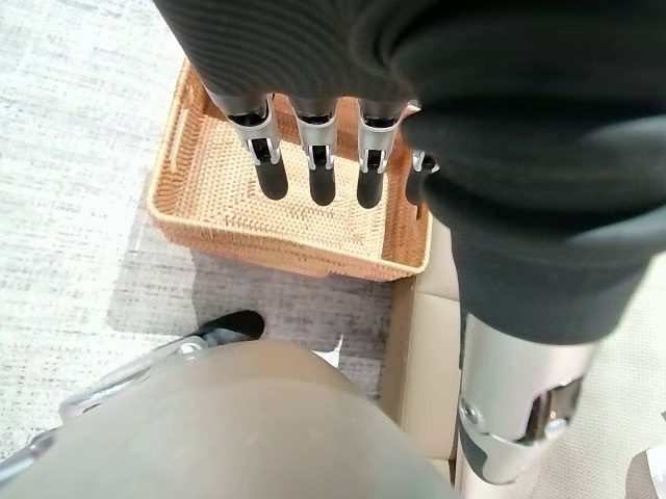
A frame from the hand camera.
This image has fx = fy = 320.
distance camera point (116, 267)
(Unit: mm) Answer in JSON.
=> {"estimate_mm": 552}
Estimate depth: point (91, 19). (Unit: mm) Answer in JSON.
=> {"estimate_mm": 621}
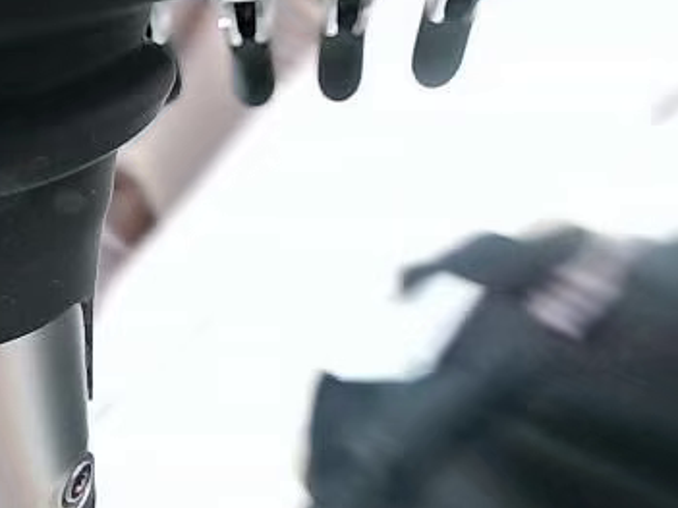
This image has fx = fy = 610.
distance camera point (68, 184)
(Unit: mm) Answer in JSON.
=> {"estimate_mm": 58}
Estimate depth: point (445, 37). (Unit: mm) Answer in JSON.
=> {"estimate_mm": 168}
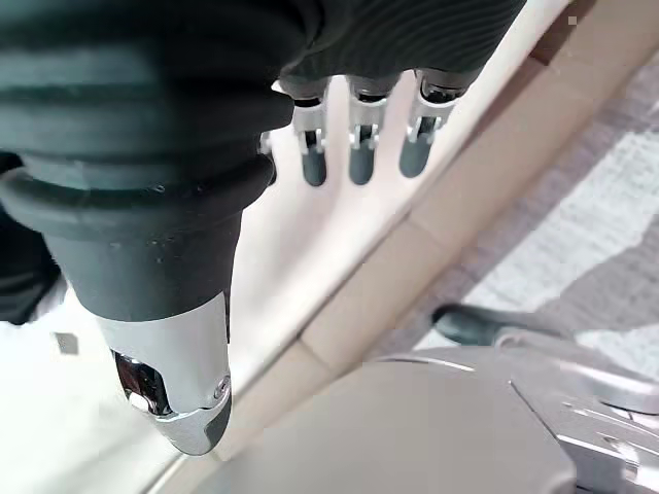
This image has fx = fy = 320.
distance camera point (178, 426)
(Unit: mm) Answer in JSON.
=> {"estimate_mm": 85}
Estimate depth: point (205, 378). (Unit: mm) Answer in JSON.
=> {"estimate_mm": 82}
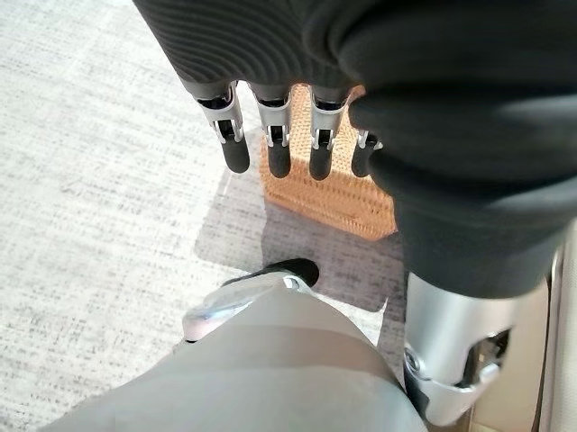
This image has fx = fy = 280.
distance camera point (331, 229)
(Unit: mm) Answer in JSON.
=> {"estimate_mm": 597}
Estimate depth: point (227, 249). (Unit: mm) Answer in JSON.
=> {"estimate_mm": 551}
